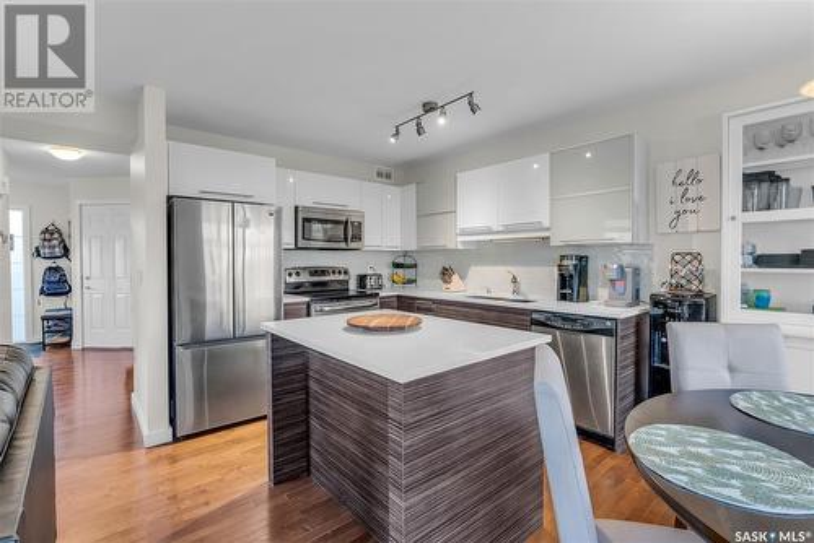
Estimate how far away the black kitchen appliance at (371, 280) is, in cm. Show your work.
Endpoints: (356, 281), (383, 282)
Physical size ≈ 33.9 cm
Size in the image = √((383 − 356)² + (282 − 281)²) = 27 px
Focal length ≈ 390 px
Depth = focal length × physical size ÷ size in the image = 390 × 33.9 ÷ 27 = 489.7 cm
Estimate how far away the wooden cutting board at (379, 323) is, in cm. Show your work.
Endpoints: (346, 321), (421, 321)
Physical size ≈ 38.5 cm
Size in the image = 421 − 346 = 75 px
Depth = focal length × physical size ÷ size in the image = 390 × 38.5 ÷ 75 = 200.2 cm
